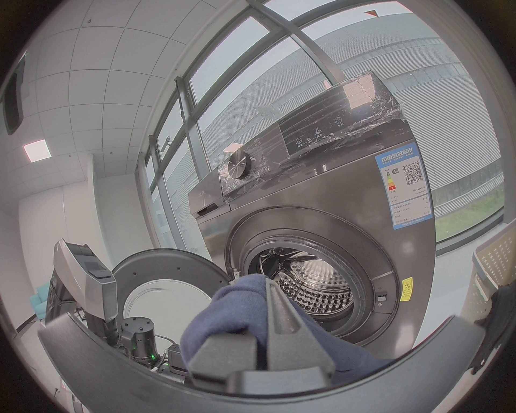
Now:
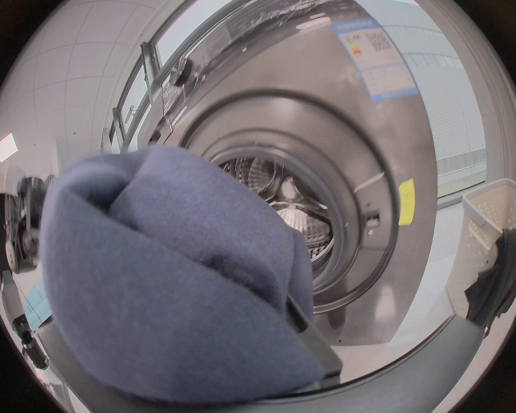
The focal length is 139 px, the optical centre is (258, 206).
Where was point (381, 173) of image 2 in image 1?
[391, 271]
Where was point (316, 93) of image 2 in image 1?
[352, 218]
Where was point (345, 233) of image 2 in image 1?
[362, 303]
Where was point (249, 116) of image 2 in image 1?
[299, 221]
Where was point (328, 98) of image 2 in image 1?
[360, 222]
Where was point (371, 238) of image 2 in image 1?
[380, 307]
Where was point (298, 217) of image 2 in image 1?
[328, 267]
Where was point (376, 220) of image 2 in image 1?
[384, 297]
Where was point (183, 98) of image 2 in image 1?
[243, 190]
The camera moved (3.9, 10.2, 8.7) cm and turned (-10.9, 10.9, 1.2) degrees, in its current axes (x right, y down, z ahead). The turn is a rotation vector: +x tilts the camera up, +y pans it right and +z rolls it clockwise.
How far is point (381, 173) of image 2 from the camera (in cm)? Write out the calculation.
In image 1: (391, 271)
Lens distortion: too large to triangulate
Depth by eye ≈ 12.2 cm
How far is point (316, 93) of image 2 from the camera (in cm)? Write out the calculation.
In image 1: (352, 218)
Lens distortion: too large to triangulate
Depth by eye ≈ 12.0 cm
